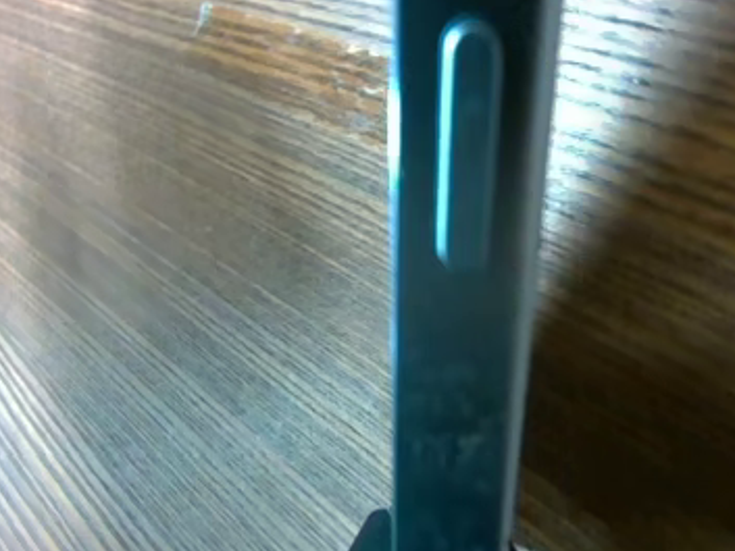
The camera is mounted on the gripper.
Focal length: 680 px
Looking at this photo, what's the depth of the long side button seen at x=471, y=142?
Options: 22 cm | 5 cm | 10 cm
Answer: 5 cm
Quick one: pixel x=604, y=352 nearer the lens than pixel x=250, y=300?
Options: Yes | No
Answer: Yes
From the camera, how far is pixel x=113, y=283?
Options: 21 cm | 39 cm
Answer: 21 cm
